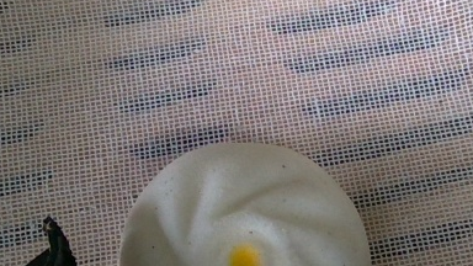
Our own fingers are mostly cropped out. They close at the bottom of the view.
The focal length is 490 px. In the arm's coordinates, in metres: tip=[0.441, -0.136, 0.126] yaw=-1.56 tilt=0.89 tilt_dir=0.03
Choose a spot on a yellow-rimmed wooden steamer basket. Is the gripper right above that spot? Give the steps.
Yellow-rimmed wooden steamer basket: at (64, 21)
Spot straight below the gripper: (275, 258)
Gap right in the picture ≈ -0.056 m
Gap up in the picture ≈ 0.067 m
Picture right, in the arm's axes = (cos(yaw), sin(yaw)) = (cos(-1.56), sin(-1.56)) = (0.011, -1.000)
Picture up, in the arm's axes = (-sin(yaw), cos(yaw)) = (1.000, 0.011)
Move = gap right × picture right + gap up × picture up = -0.056 × (0.011, -1.000) + 0.067 × (1.000, 0.011) = (0.066, 0.057) m
New position = tip + move = (0.441, -0.136) + (0.066, 0.057) = (0.507, -0.079) m
Distance to move = √(0.066² + 0.057²) = 0.087 m
Lined up (within 0.02 m)? 0.087 ≥ 0.02, so no
